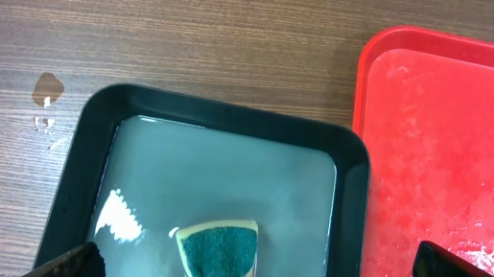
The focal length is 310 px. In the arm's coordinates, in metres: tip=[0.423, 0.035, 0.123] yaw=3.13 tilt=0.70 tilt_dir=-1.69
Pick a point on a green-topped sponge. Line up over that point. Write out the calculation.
Green-topped sponge: at (223, 267)
Going straight down, the gripper lands at: (242, 241)
Offset right in the picture ≈ -0.012 m
Offset up in the picture ≈ -0.016 m
Picture right, in the arm's axes = (cos(yaw), sin(yaw)) = (cos(3.13), sin(3.13)) = (-1.000, 0.012)
Picture up, in the arm's axes = (-sin(yaw), cos(yaw)) = (-0.012, -1.000)
Move = offset right · picture right + offset up · picture up = -0.012 · (-1.000, 0.012) + (-0.016) · (-0.012, -1.000) = (0.012, 0.016) m
New position = tip + move = (0.423, 0.035) + (0.012, 0.016) = (0.435, 0.051) m
Length of the move = √(0.012² + 0.016²) = 0.02000 m
Lined up before the move (within 0.02 m)? 0.02000 ≥ 0.02, so no
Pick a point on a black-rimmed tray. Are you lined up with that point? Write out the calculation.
Black-rimmed tray: at (212, 130)
Going straight down, the gripper lands at: (242, 241)
Offset right in the picture ≈ -0.024 m
Offset up in the picture ≈ 0.080 m
Picture right, in the arm's axes = (cos(yaw), sin(yaw)) = (cos(3.13), sin(3.13)) = (-1.000, 0.012)
Picture up, in the arm's axes = (-sin(yaw), cos(yaw)) = (-0.012, -1.000)
Move = offset right · picture right + offset up · picture up = -0.024 · (-1.000, 0.012) + 0.080 · (-0.012, -1.000) = (0.023, -0.080) m
New position = tip + move = (0.423, 0.035) + (0.023, -0.080) = (0.446, -0.045) m
Length of the move = √(0.023² + (-0.080)²) = 0.083 m
Lined up (within 0.02 m)? 0.083 ≥ 0.02, so no
